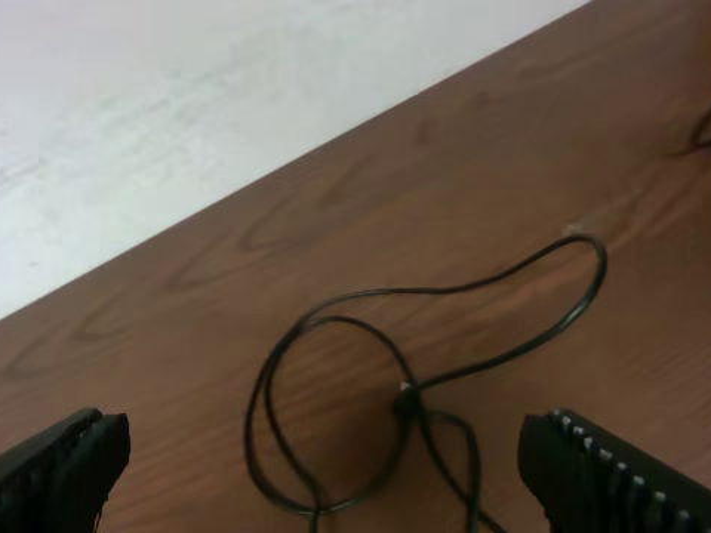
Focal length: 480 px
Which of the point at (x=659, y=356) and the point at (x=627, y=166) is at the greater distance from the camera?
point at (x=627, y=166)
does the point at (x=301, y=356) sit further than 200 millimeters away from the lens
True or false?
True.
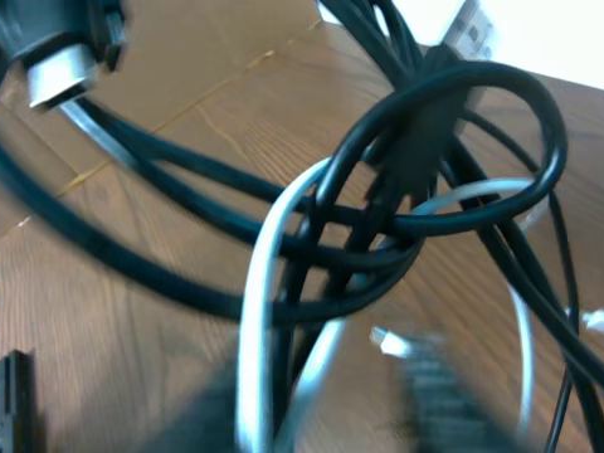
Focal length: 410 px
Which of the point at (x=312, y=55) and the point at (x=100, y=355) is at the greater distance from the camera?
point at (x=312, y=55)
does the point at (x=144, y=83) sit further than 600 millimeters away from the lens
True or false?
True.
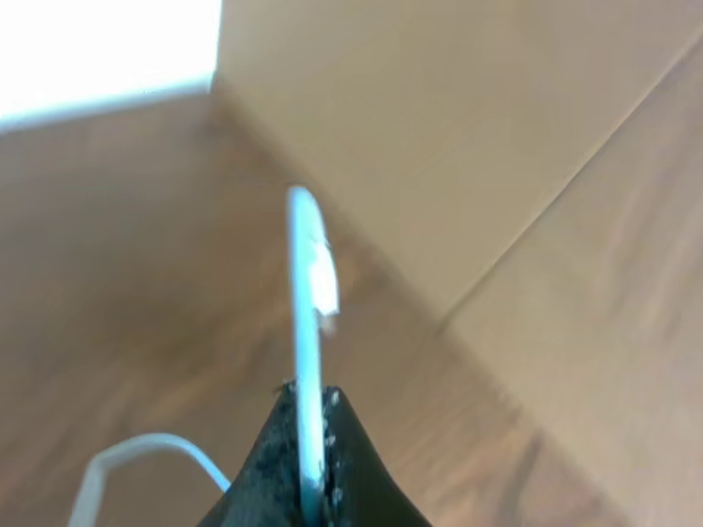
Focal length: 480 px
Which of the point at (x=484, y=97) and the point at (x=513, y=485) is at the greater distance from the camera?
point at (x=513, y=485)
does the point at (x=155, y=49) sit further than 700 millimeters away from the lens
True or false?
False.
